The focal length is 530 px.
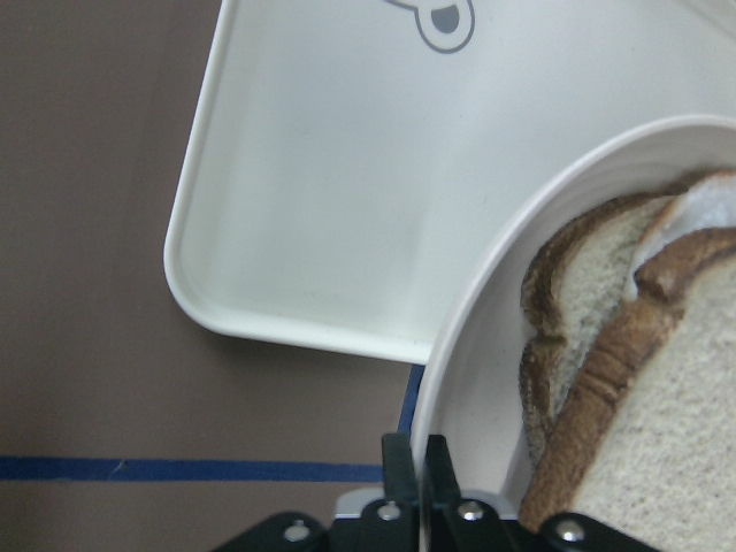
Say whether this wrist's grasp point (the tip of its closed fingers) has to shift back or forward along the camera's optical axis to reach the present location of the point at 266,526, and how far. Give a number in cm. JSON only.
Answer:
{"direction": "back", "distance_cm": 5.2}

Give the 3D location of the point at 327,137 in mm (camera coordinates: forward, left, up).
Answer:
(245, 20, 65)

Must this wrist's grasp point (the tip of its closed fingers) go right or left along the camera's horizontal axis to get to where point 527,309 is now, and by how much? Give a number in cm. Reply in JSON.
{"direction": "right", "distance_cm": 3.4}

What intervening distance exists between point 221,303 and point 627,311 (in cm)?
16.0

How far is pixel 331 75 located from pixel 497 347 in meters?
0.151

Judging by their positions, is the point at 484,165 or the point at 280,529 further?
the point at 484,165

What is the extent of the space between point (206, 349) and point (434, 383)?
124mm

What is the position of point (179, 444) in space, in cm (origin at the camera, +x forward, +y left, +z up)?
(23.4, 8.4, -7.3)

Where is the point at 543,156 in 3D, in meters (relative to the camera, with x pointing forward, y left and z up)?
(0.301, -0.097, 0.069)

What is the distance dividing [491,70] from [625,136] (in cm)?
14.6

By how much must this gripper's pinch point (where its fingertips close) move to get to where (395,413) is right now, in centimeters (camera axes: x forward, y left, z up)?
(12.0, 0.0, -1.4)

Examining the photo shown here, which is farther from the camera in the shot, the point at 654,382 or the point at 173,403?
the point at 173,403

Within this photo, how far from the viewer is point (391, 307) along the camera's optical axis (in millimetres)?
270

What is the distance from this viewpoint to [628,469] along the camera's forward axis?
147mm

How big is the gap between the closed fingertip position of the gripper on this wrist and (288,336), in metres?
0.105

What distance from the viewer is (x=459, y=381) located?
159mm

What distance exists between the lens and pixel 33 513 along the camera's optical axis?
0.695 feet

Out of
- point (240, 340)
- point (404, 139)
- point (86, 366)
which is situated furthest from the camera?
point (404, 139)

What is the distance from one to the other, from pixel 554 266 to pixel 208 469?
178mm

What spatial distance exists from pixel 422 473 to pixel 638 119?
285 millimetres

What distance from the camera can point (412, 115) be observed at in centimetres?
26.3

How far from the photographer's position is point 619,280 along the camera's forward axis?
5.90 inches

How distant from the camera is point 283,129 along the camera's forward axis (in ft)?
0.772

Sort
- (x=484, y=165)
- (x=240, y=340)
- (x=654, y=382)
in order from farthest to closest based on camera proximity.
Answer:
(x=484, y=165) → (x=240, y=340) → (x=654, y=382)

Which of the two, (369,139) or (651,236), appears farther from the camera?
(369,139)

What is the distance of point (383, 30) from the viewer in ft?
0.824

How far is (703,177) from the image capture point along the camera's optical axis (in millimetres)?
161
